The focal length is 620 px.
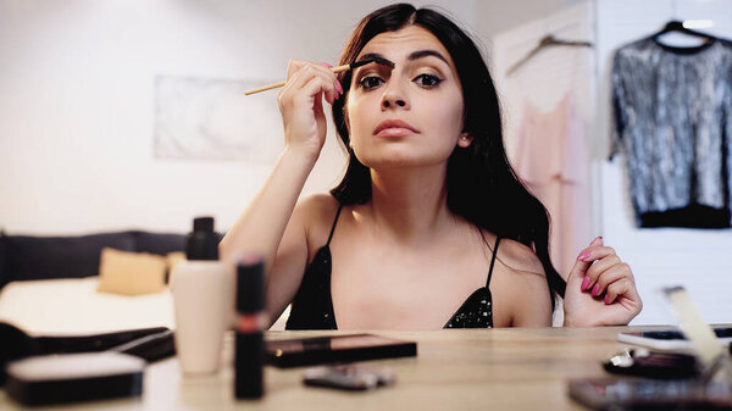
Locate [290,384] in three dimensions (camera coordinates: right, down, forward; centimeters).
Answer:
(-6, 15, 53)

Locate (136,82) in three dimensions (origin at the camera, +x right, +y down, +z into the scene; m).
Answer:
(-1.48, -0.79, 3.98)

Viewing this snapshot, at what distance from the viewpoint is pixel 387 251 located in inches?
49.2

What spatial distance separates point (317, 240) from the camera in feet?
4.18

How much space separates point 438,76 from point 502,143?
0.26 m

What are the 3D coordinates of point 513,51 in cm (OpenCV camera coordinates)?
(85, -89, 358)

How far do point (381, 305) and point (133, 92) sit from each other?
3329 mm

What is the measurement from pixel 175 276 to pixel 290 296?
2.21 ft

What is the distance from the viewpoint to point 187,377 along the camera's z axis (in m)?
0.57

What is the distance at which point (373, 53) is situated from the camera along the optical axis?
1.19 meters

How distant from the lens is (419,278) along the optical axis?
1197mm

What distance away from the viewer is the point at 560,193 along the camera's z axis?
3.09 meters

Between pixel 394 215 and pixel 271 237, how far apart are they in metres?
0.33

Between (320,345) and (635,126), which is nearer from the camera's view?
(320,345)

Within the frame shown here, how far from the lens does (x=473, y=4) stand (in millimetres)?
4477

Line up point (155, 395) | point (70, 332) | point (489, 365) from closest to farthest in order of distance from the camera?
point (155, 395) < point (489, 365) < point (70, 332)

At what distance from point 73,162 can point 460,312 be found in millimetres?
3436

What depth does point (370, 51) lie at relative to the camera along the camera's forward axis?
1.20m

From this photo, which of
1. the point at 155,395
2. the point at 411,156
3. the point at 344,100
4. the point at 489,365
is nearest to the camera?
the point at 155,395

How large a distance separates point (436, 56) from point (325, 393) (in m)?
0.83

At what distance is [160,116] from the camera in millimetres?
3996
